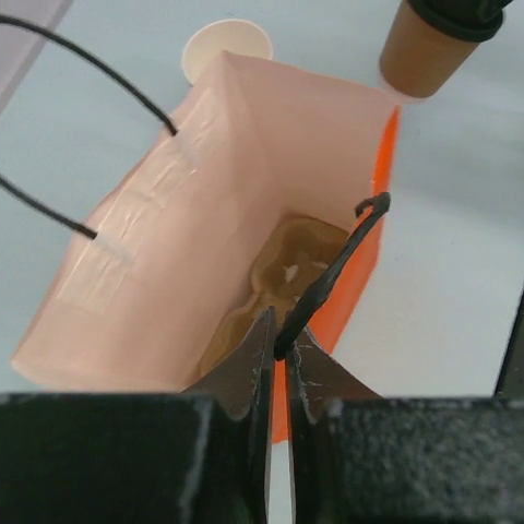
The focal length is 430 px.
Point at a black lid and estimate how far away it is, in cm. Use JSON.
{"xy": [475, 32], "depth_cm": 33.8}
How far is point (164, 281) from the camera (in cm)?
30.0
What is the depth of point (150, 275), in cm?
28.3
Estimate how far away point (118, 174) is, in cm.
53.9
